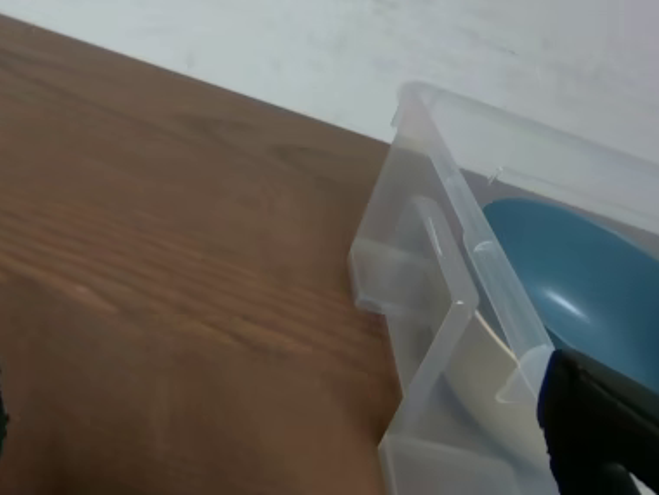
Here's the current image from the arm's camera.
**Question:** Is the container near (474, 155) rightward of where the gripper currently is? Answer yes or no.
**Answer:** Yes.

**Question:** lateral delta fingertips to the blue bowl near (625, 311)
Roughly is fine.
**Answer:** 24 cm right.

**Question:** Depth reading at the container? Roughly is fine.
**Answer:** 40 cm.

**Question:** I need the approach-axis distance from the fingertips to the blue bowl. Roughly is fine.
**Answer:** 22 cm.

